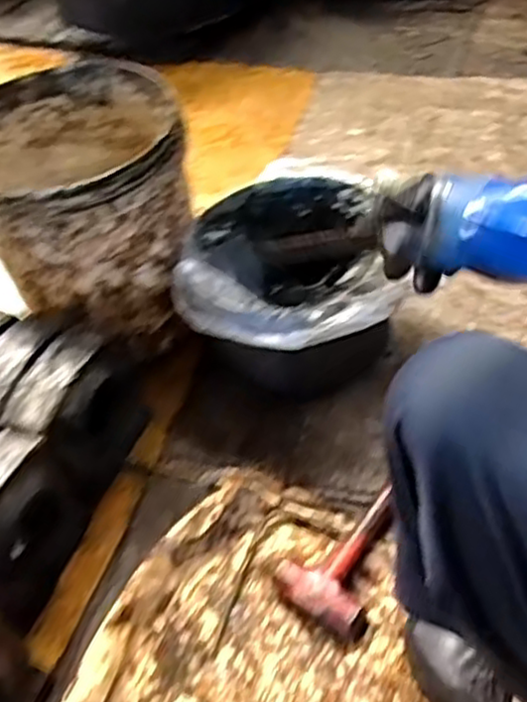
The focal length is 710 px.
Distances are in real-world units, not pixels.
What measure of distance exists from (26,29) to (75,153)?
29.82 inches

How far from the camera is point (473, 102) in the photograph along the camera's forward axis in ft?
4.316

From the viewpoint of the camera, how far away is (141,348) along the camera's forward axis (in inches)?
40.90

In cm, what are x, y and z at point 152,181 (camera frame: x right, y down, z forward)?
(-13.4, -20.7, 86.7)

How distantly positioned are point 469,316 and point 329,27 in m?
0.833

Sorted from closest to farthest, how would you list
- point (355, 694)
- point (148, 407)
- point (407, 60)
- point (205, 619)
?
1. point (355, 694)
2. point (205, 619)
3. point (148, 407)
4. point (407, 60)

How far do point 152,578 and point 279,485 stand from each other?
176 mm

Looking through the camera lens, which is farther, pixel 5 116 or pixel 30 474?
pixel 5 116

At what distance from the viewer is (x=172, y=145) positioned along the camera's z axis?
879mm

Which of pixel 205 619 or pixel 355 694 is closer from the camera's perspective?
pixel 355 694

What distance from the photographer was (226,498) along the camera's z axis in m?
0.890

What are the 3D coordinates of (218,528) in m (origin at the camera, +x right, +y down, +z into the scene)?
(-0.050, 0.209, 0.898)

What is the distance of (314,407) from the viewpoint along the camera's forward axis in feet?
3.258

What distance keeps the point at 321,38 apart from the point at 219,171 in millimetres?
439

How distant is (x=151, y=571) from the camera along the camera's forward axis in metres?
0.861

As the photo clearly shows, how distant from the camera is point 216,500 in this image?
888 mm

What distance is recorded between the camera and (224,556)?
2.907 ft

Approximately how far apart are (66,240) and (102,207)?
0.066m

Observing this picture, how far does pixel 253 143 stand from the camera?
53.17 inches

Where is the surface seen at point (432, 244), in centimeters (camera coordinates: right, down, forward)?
(12.7, -8.0, 52.2)

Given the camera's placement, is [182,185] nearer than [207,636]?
No

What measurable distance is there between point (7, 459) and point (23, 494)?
0.042 metres

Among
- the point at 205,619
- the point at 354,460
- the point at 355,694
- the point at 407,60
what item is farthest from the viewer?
the point at 407,60
